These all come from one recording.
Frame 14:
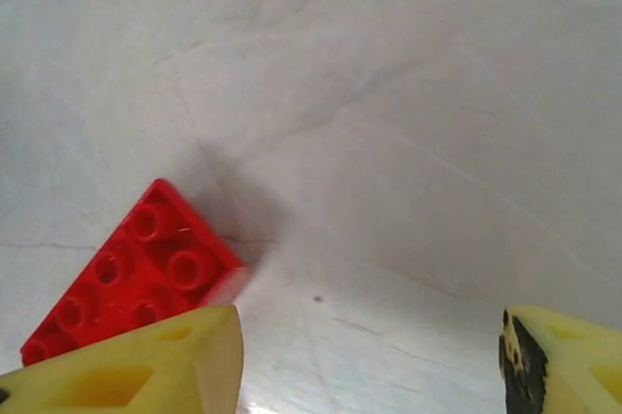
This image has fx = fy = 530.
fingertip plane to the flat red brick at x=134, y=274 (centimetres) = 3.4
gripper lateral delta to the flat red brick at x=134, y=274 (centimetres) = left: 5.8
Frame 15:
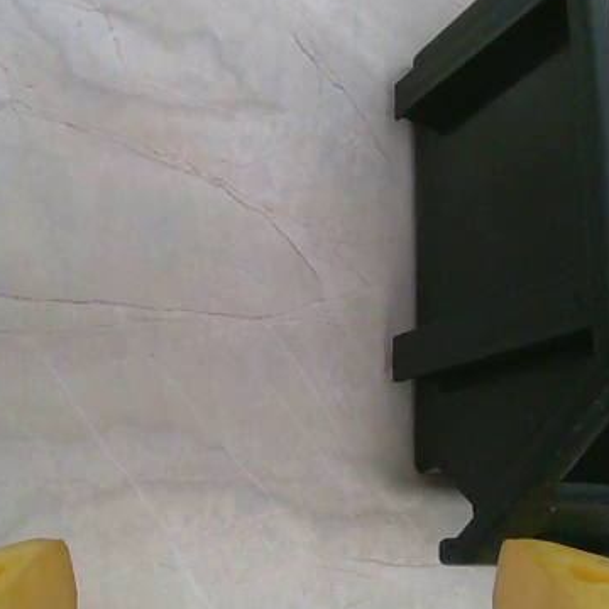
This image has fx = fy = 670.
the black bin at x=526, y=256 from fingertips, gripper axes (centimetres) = right: 6.2; up: 1.5; forward: 9.0
